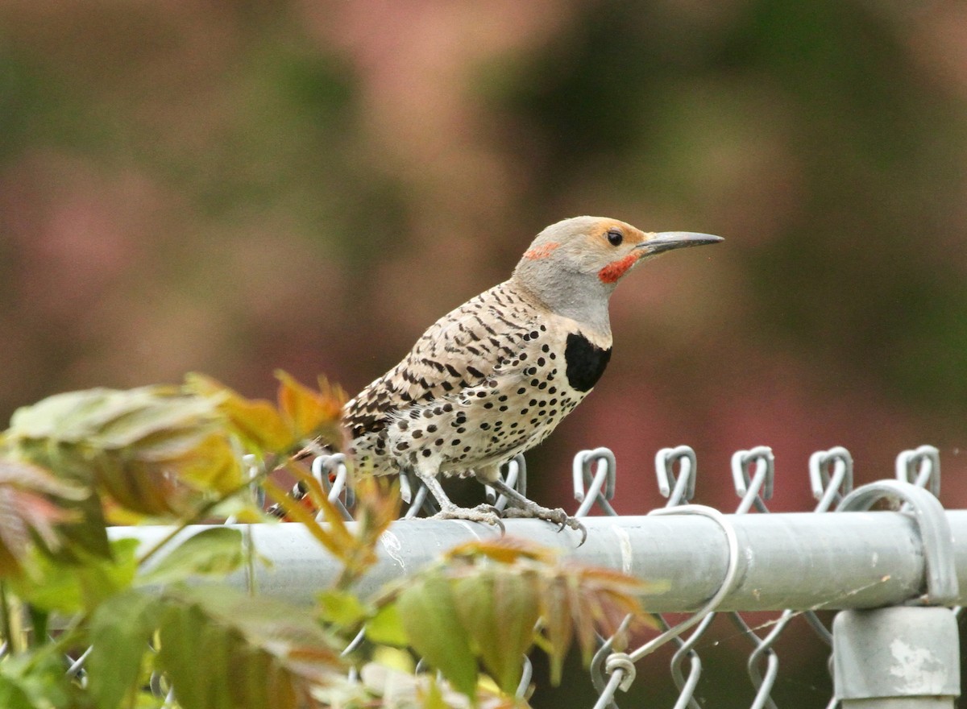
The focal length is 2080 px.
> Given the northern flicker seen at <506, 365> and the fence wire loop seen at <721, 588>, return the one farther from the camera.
the northern flicker
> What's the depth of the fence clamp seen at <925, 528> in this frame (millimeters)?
782 mm
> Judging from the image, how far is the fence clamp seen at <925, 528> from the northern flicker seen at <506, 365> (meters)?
0.268 m
